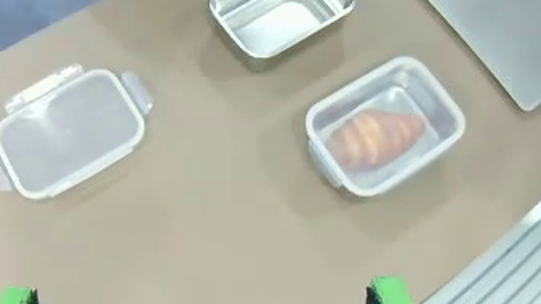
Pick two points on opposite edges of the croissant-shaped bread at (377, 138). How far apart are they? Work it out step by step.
Actual size ≈ 7.4 cm
Edge pixels: (360, 112), (391, 158)
Size in the image = √((391 − 360)² + (158 − 112)²) = 55 px
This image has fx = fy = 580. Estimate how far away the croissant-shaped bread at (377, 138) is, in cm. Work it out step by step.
Distance from the camera = focal length × actual size ÷ size in the image = 580 × 7.4 ÷ 55 = 78.0 cm
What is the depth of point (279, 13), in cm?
83.2
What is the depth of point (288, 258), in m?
0.69
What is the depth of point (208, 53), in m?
0.80
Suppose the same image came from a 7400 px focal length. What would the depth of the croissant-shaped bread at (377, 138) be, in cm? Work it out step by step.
Distance from the camera = focal length × actual size ÷ size in the image = 7400 × 7.4 ÷ 55 = 995.6 cm
